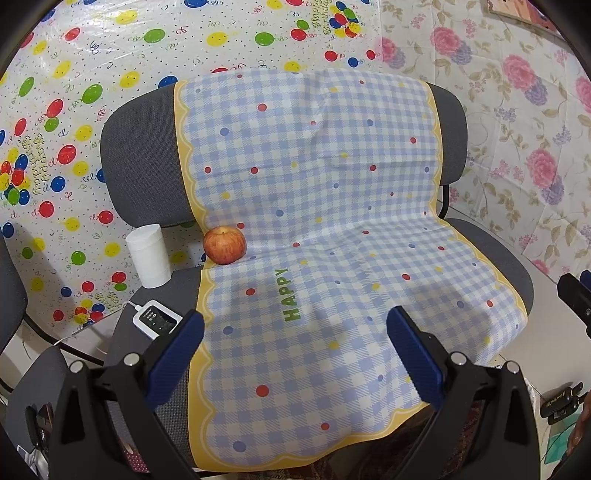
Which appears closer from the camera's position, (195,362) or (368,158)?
(195,362)

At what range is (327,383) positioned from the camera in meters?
0.23

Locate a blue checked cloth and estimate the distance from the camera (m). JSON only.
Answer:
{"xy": [332, 229], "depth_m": 0.499}

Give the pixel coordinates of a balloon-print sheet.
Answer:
[74, 92]

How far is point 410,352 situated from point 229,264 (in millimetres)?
380

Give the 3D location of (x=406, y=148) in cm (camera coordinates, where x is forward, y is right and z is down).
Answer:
(43.0, 24.8, -22.6)

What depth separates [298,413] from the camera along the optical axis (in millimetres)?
206

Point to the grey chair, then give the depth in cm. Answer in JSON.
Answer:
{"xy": [140, 159], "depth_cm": 32.3}

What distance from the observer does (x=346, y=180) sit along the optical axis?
0.45 metres

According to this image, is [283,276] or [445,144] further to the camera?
[445,144]

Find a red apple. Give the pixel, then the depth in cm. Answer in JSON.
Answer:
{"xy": [224, 246], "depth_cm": 40.1}

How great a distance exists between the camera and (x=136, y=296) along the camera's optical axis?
1.158ft

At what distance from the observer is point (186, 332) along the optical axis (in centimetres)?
8.9

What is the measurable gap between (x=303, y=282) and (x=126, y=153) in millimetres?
403

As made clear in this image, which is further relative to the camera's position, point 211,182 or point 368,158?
point 368,158

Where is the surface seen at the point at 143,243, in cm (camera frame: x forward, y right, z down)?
(33.5, -26.4, -0.9)

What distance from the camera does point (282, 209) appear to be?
436 mm

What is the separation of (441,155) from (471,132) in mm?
212

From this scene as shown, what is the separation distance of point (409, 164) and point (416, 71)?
0.43m

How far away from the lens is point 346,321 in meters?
0.29

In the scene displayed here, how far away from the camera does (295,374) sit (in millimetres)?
243

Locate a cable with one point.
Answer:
(129, 302)

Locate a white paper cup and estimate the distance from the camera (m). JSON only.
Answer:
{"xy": [149, 256], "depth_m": 0.347}
